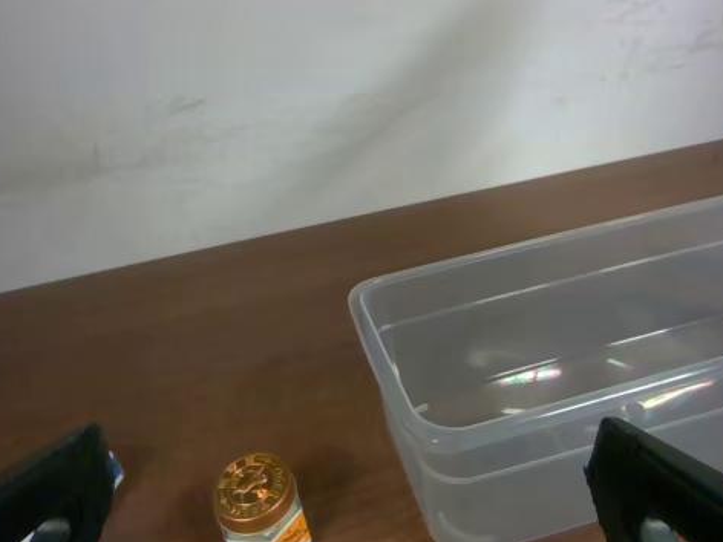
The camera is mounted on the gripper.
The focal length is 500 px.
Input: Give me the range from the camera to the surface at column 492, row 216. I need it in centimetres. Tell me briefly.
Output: Close to 59.0 cm.
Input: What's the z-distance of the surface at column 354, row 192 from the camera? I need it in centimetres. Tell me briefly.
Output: Maybe 63.0 cm.
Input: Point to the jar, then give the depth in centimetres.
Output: column 259, row 498, 23.1 cm
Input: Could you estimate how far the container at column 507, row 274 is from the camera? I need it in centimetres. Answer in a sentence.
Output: That's 31.4 cm.
